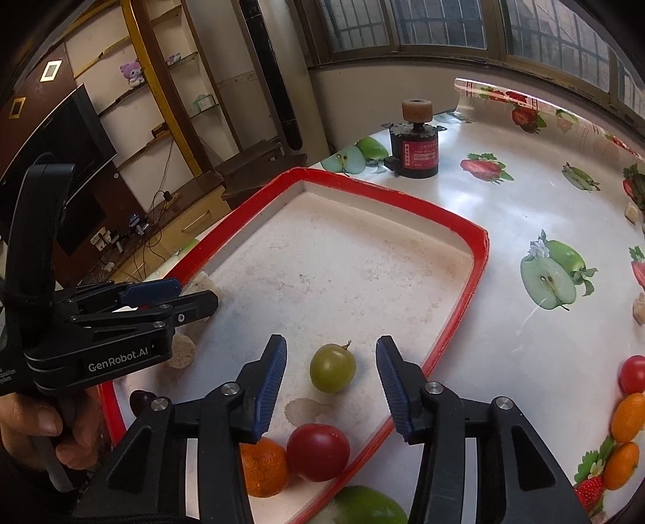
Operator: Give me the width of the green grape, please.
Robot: 27 millimetres
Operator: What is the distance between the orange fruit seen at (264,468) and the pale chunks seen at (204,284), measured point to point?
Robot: 138 millimetres
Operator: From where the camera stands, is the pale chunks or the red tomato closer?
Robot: the red tomato
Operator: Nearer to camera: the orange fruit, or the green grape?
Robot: the orange fruit
